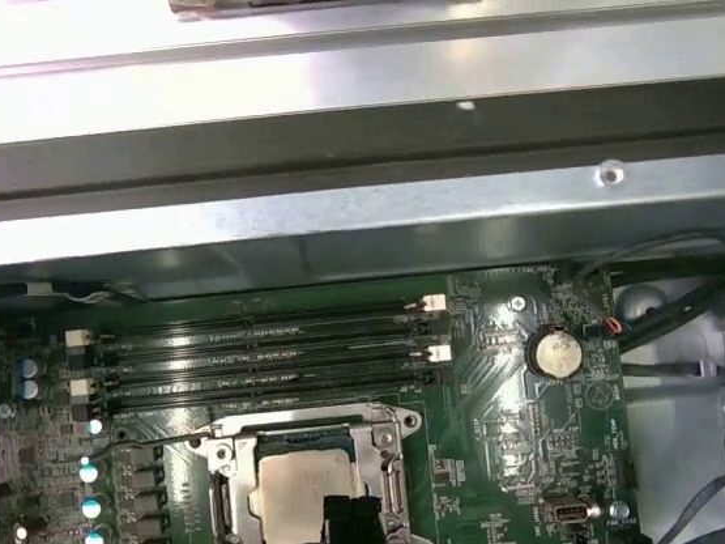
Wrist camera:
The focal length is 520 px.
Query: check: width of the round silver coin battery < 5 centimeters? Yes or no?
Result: yes
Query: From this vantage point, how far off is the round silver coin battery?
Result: 22.2 centimeters
